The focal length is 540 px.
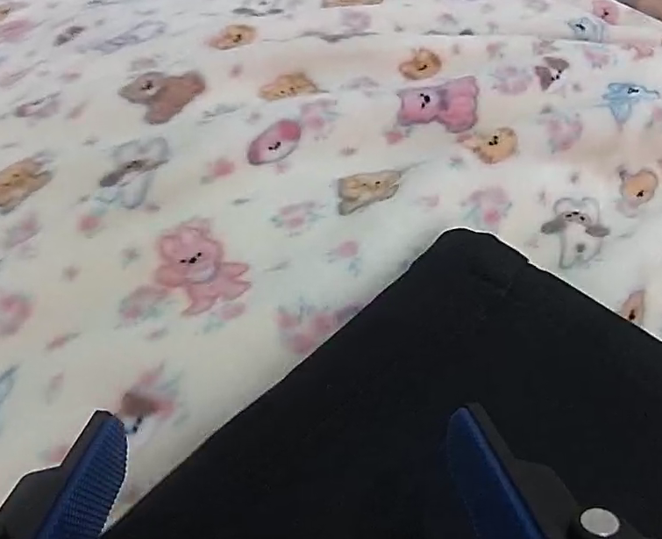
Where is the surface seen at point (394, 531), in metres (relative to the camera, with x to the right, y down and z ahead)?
(0.017, 0.067, 0.127)

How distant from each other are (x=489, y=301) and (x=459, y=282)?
0.012 meters

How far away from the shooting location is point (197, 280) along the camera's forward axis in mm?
187

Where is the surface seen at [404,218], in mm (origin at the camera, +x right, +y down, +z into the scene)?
(28, -19, 202)

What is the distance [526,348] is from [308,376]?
68 millimetres

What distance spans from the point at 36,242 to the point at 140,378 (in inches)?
3.42

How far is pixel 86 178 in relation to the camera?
22.4cm

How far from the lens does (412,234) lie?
0.648 ft

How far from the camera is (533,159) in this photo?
0.218 meters

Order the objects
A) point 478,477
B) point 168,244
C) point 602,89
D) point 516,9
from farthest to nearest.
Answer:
point 516,9, point 602,89, point 168,244, point 478,477

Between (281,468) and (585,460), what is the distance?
88 mm

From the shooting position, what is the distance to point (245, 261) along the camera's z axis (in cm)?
19.2

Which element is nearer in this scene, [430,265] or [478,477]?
[478,477]

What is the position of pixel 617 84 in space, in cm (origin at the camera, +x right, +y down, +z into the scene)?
(14.6, -9.2, 23.5)

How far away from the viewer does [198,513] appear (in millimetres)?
131

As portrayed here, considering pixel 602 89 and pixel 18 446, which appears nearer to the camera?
pixel 18 446

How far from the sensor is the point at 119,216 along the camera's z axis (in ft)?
0.685

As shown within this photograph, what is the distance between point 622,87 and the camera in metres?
0.233

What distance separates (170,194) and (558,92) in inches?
7.33

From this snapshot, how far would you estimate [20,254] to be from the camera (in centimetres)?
19.9

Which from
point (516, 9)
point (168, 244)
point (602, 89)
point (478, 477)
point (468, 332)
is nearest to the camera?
point (478, 477)

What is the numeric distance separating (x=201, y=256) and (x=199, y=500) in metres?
0.092

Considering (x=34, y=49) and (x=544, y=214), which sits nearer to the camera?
(x=544, y=214)
